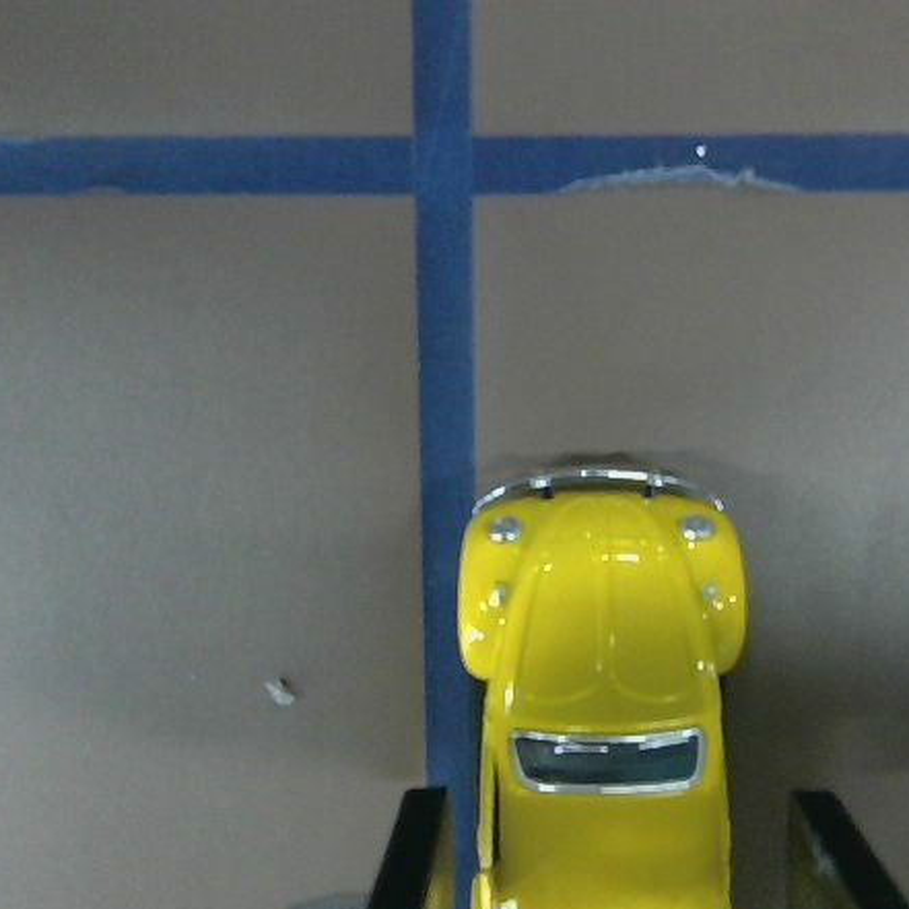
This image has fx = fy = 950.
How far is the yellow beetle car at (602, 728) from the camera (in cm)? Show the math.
Physical span ≈ 3.8 cm
Edges: (483, 728), (722, 728)
Span in the image = 722 - 483 = 239 px
Depth = focal length * physical span / span in the image = 950 * 3.8 / 239 = 15.1 cm
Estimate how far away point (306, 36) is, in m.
0.165
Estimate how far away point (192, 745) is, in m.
0.183
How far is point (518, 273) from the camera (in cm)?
17.0
